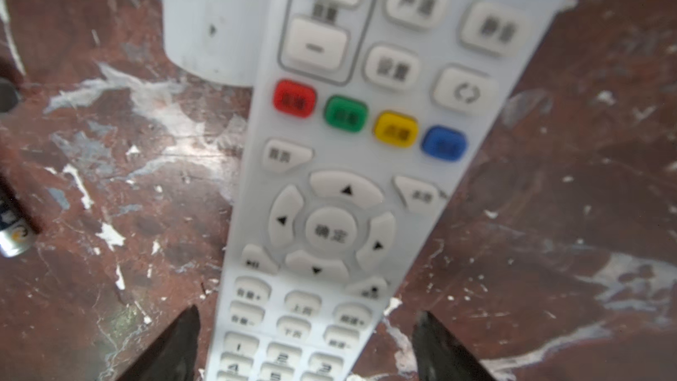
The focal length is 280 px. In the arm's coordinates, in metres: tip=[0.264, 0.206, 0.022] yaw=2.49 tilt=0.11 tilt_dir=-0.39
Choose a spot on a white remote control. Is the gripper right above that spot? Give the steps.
White remote control: at (416, 1)
Spot straight below the gripper: (298, 323)
Offset right in the image ≈ 0.020 m
Offset up in the image ≈ 0.089 m
Image right, in the arm's axes = (cos(yaw), sin(yaw)) = (cos(2.49), sin(2.49)) = (-0.795, 0.606)
Image up, in the arm's axes = (-sin(yaw), cos(yaw)) = (-0.606, -0.795)
Move = offset right × image right + offset up × image up = 0.020 × (-0.795, 0.606) + 0.089 × (-0.606, -0.795) = (-0.070, -0.059) m
Target = tip + move = (0.264, 0.206) + (-0.070, -0.059) = (0.194, 0.147) m
Distance to move = √((-0.070)² + (-0.059)²) = 0.092 m
Lined up (within 0.02 m)? 0.092 ≥ 0.02, so no
